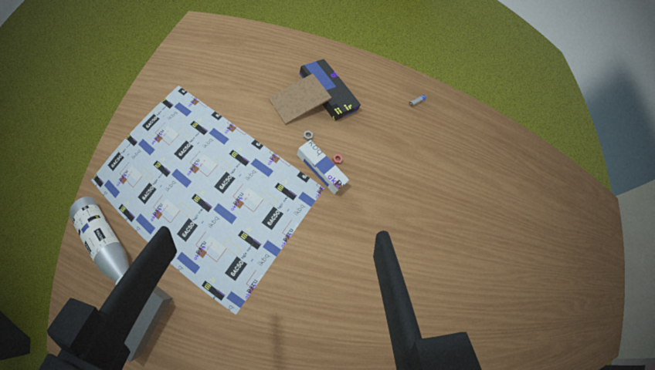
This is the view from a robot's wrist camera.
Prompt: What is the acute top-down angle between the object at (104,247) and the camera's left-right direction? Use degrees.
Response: 43 deg

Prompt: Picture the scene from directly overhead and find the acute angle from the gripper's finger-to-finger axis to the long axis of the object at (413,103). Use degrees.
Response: 36 deg

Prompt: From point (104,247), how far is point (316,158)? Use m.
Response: 0.306 m

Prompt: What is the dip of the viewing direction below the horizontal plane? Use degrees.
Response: 67 deg

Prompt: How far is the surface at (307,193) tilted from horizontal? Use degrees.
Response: 0 deg

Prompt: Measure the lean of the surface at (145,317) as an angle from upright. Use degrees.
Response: 90 deg

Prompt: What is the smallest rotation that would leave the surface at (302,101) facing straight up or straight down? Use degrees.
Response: 15 deg

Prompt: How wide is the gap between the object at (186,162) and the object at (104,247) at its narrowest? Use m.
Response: 0.018 m

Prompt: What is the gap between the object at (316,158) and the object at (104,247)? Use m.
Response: 0.275 m

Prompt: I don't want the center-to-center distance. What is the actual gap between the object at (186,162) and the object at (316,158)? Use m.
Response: 0.004 m

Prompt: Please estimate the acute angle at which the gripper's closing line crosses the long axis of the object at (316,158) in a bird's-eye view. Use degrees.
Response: 46 deg

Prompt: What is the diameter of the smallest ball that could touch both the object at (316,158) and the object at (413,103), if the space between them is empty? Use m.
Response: 0.211 m

